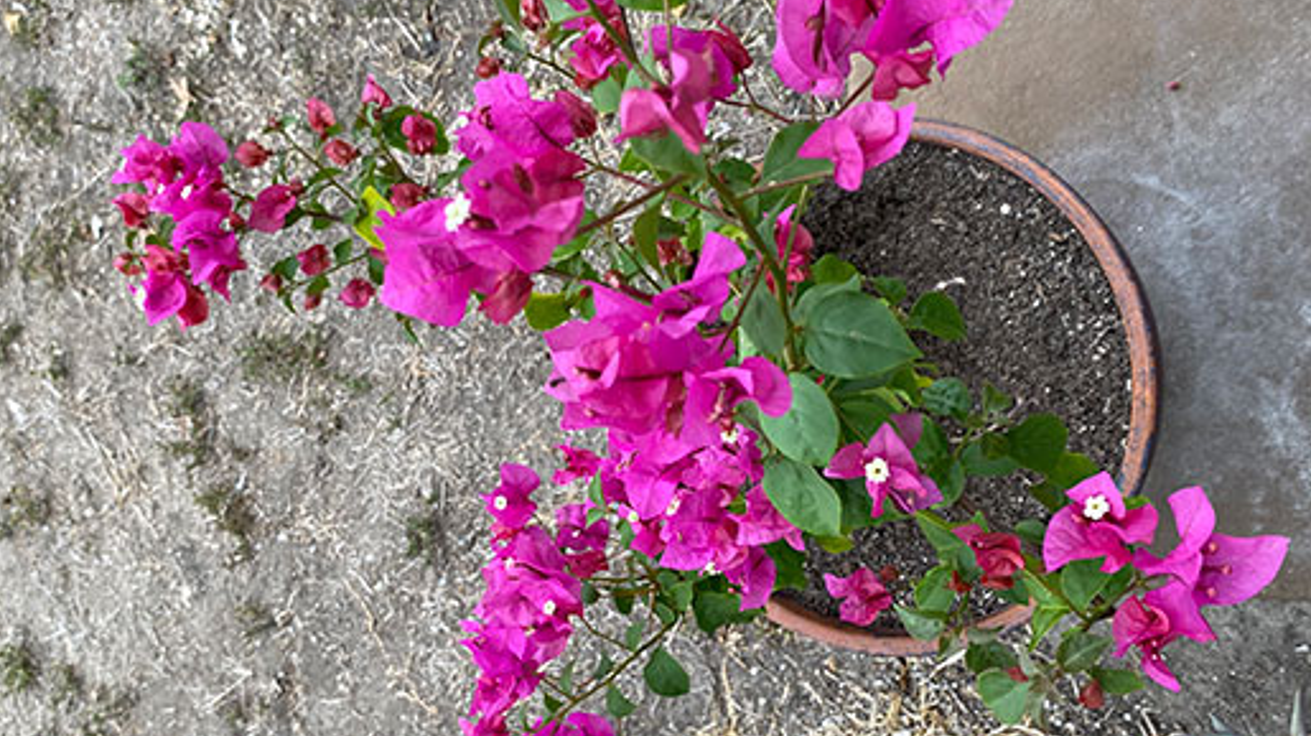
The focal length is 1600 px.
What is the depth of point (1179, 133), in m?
1.196
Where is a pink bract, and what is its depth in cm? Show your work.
Location: (1215, 553)
Endpoints: (1139, 553), (1274, 576)
Size in pixels = sqrt((1274 - 1139)**2 + (576 - 553)**2) = 137 px
True size ~ 7.0 cm
Depth = focal length * true size / size in pixels = 1600 * 7.0 / 137 = 81.8 cm
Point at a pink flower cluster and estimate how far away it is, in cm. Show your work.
Location: (678, 424)
Endpoints: (624, 294), (747, 607)
Size in pixels = sqrt((747 - 624)**2 + (607 - 294)**2) = 336 px
True size ~ 15.7 cm
Depth = focal length * true size / size in pixels = 1600 * 15.7 / 336 = 74.8 cm
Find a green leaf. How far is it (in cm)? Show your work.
Location: (851, 332)
Endpoints: (798, 306), (910, 360)
Size in pixels = sqrt((910 - 798)**2 + (360 - 306)**2) = 124 px
True size ~ 5.9 cm
Depth = focal length * true size / size in pixels = 1600 * 5.9 / 124 = 76.1 cm
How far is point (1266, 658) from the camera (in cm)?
125.5
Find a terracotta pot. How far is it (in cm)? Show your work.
Location: (1134, 350)
Endpoints: (904, 650), (1093, 212)
Size in pixels = sqrt((1093 - 904)**2 + (650 - 212)**2) = 477 px
True size ~ 32.5 cm
Depth = focal length * true size / size in pixels = 1600 * 32.5 / 477 = 109.0 cm
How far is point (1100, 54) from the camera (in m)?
1.226
